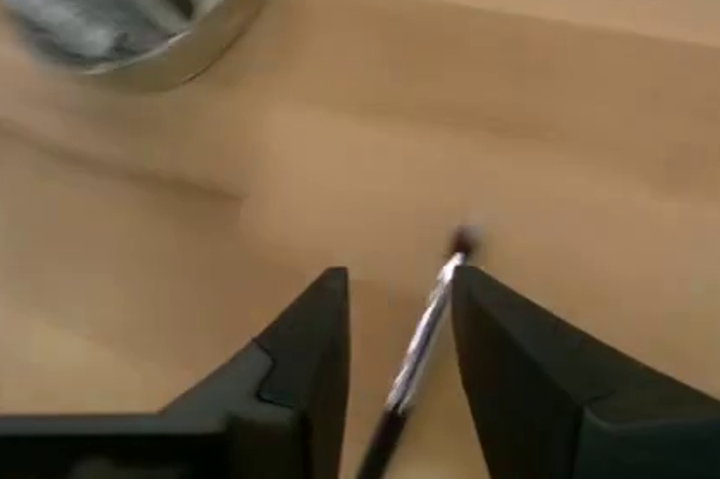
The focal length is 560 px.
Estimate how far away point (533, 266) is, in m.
0.150
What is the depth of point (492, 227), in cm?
15.5
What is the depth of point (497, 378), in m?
0.082
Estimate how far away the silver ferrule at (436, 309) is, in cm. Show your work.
Real size ~ 4.6 cm
Endpoints: (396, 411), (459, 253)
Size in pixels = sqrt((459 - 396)**2 + (411 - 253)**2) = 170 px
Depth = focal length * real size / size in pixels = 560 * 4.6 / 170 = 15.2 cm
